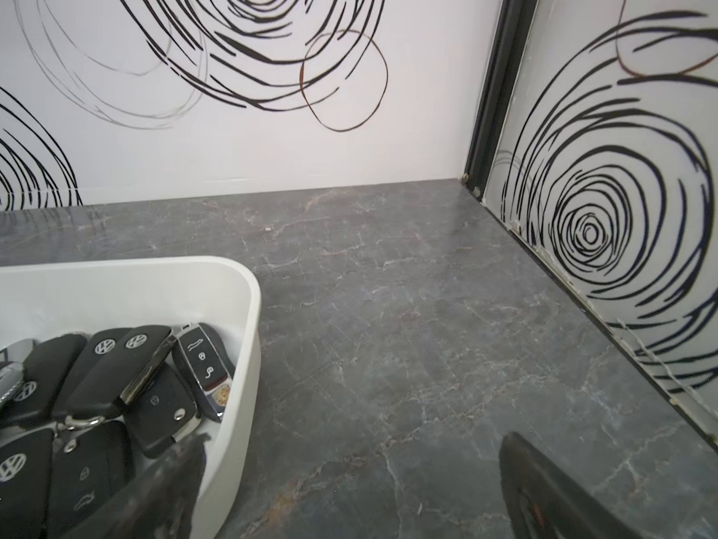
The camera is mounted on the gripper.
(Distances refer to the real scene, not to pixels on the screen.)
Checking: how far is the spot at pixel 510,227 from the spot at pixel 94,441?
49.9 cm

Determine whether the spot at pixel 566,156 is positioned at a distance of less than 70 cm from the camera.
Yes

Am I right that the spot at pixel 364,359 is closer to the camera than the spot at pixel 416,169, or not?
Yes

